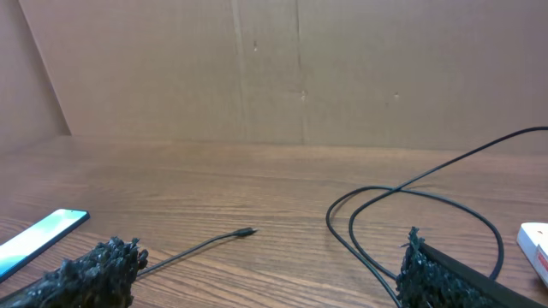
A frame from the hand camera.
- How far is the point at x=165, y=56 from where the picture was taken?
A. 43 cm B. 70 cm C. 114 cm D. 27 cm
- B.
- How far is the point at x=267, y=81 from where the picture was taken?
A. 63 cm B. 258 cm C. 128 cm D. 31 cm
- A.
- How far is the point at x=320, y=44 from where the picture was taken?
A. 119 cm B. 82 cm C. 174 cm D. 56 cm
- D.
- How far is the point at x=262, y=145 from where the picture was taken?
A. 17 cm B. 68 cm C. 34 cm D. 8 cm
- B.
